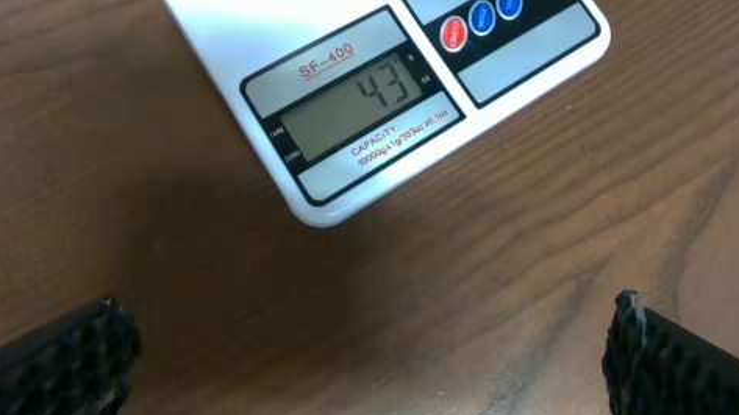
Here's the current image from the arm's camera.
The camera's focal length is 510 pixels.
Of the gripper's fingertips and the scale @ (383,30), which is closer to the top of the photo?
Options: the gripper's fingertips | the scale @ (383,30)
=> the scale @ (383,30)
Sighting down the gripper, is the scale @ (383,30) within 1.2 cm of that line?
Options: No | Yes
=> No
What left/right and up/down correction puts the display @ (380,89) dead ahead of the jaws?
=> 0.2 cm right, then 1.0 cm up
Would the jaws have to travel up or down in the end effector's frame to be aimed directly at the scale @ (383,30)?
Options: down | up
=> up
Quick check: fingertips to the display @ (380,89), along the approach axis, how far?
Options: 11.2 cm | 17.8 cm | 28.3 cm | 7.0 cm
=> 11.2 cm
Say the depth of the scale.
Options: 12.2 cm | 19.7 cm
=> 19.7 cm
